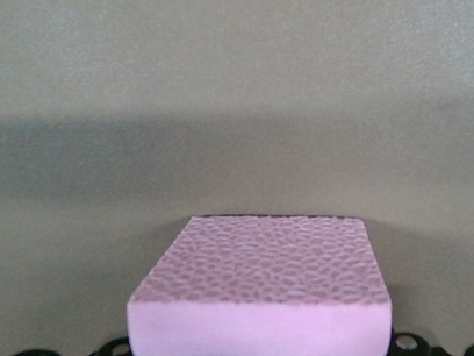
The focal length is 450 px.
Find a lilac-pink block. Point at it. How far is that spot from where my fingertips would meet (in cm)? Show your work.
Where the fingertips would meet: pixel (276, 297), depth ~ 16.4 cm
Lilac-pink block: pixel (255, 291), depth ~ 10.3 cm
Ahead = object depth - fingertip depth = 10.3 - 16.4 = -6.1 cm
Right of the fingertips ~ -0.1 cm
Down from the fingertips ~ -2.3 cm
Distance = sqrt(ahead**2 + right**2 + down**2) = sqrt((-6.1)**2 + (-0.1)**2 + (-2.3)**2) = 6.5 cm
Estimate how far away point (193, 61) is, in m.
0.156
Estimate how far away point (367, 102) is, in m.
0.156
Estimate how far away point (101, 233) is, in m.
0.163
